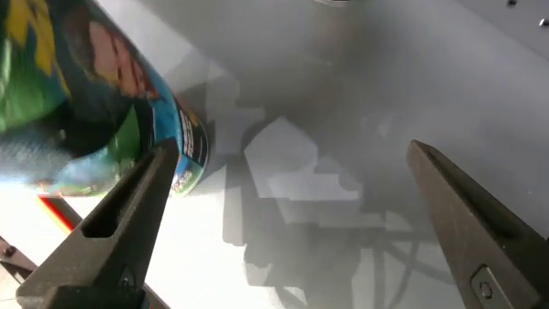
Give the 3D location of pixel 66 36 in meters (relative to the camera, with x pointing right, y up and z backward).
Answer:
(-0.049, 0.028, -0.069)

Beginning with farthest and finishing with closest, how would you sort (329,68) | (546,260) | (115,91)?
(329,68) > (115,91) > (546,260)

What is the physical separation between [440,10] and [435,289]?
21.2 cm

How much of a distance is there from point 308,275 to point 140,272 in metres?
0.124

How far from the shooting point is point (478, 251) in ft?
0.256

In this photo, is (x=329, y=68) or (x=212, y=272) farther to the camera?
(x=329, y=68)

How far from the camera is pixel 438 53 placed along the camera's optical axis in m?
0.230

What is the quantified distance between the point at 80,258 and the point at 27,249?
35.6 centimetres

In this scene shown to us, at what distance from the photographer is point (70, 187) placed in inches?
3.52

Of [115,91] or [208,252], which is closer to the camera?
[115,91]

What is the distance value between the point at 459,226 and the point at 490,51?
0.213m

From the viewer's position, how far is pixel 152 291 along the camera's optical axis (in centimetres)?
18.0

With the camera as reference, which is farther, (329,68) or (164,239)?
(329,68)

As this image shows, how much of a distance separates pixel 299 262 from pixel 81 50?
160 mm

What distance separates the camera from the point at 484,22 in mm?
237

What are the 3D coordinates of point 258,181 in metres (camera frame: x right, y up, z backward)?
(-0.011, -0.018, -0.199)

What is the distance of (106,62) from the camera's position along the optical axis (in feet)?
0.277

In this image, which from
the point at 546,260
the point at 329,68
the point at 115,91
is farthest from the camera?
the point at 329,68

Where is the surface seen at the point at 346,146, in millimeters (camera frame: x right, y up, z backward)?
(50, 6, -208)

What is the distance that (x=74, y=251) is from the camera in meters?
0.069

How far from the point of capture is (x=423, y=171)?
109 millimetres

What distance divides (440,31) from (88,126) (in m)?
0.255

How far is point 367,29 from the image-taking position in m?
0.231
